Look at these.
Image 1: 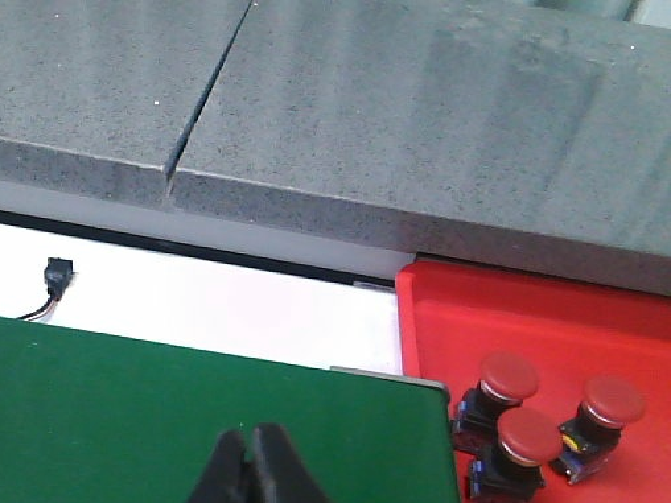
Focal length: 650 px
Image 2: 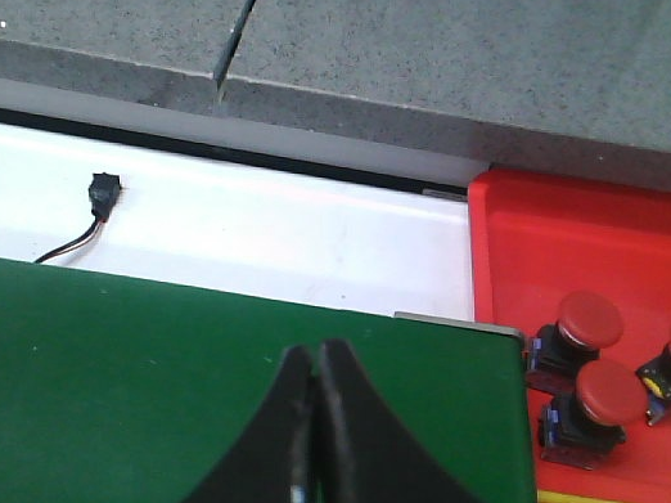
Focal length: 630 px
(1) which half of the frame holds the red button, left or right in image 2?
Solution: right
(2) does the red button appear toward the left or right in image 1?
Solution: right
